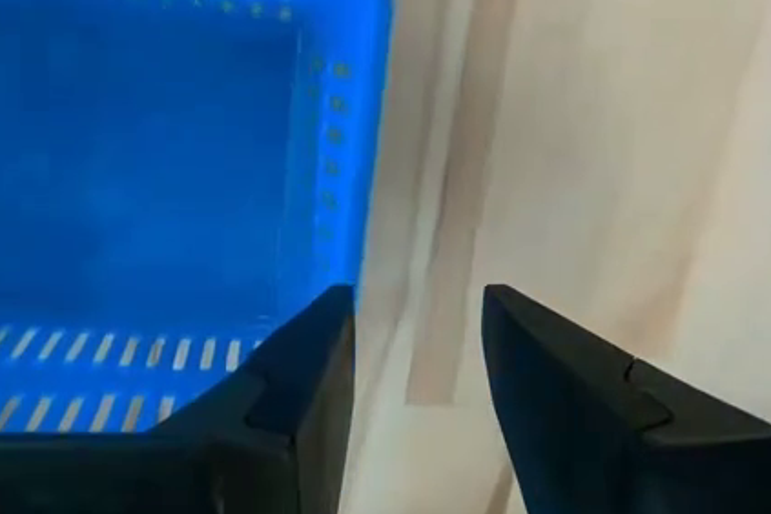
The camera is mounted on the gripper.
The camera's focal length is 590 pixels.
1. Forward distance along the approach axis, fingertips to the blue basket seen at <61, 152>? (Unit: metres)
That'd be 0.064 m.
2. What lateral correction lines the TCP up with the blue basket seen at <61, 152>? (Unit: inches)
Something like 3.9 in to the left.
